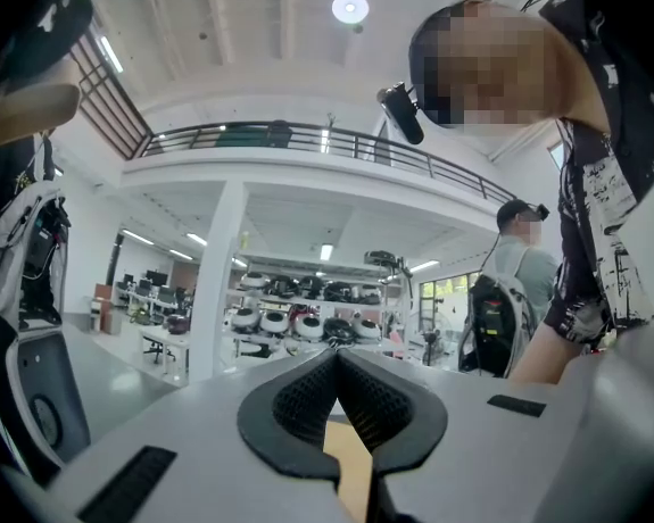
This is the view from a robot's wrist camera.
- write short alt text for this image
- Fisheye view past black gripper jaws into a white, open workshop with people and equipment shelves.
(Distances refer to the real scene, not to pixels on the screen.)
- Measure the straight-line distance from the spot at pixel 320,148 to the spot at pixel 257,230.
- 220 centimeters.
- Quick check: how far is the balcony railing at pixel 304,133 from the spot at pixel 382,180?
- 144 centimeters.
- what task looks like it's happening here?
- Someone seems to be using or testing a gripper at a light-coloured work surface, though the exact task isn't clear.
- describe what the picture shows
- A wide-angle gripper view of a bright two-level workspace, with dark textured jaws in front, people wearing head-mounted gear and backpacks, and shelves of equipment behind.
